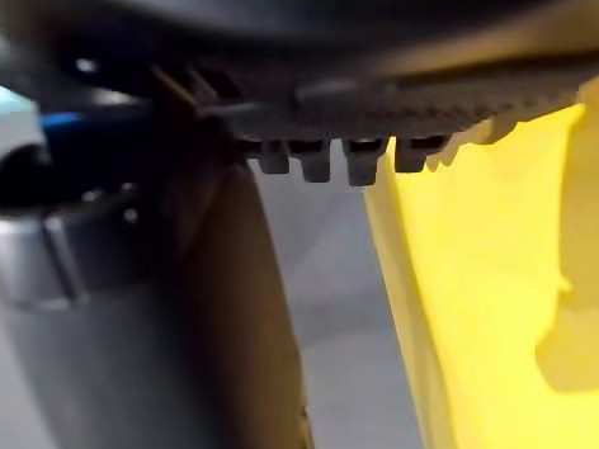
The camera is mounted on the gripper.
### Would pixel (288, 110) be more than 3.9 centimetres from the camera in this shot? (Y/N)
Y.

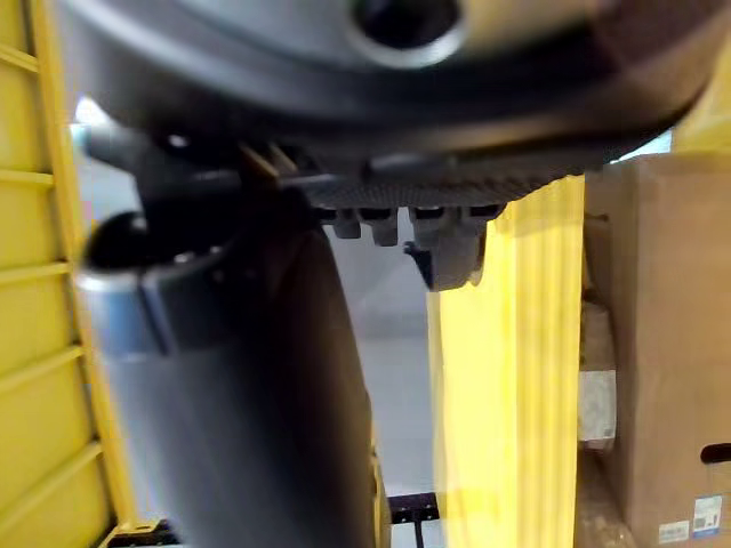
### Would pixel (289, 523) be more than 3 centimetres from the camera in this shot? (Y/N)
Y.

